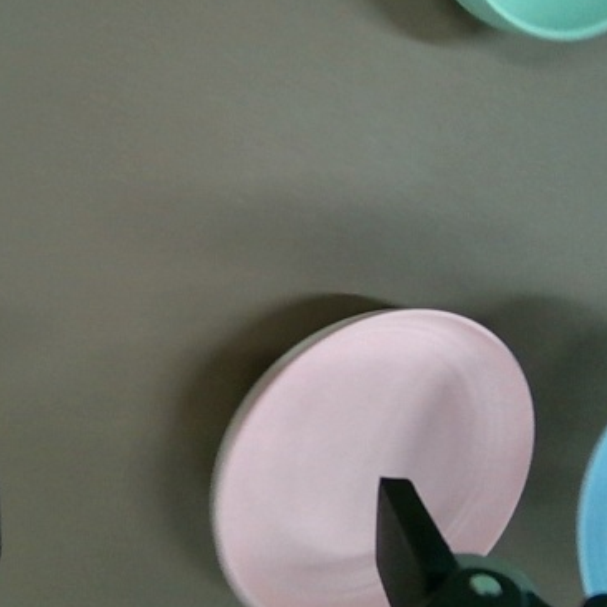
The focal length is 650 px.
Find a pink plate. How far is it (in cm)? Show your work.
Position in the image: (400, 393)
Edge pixels: (225, 572), (514, 359)
Span in pixels = sqrt((514 - 225)^2 + (572 - 359)^2) = 359 px
Actual span: about 19.8 cm
Distance from the camera = focal length * actual span / span in pixels = 650 * 19.8 / 359 = 35.8 cm
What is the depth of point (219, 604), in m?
0.376
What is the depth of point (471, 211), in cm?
36.6
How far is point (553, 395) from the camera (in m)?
0.407
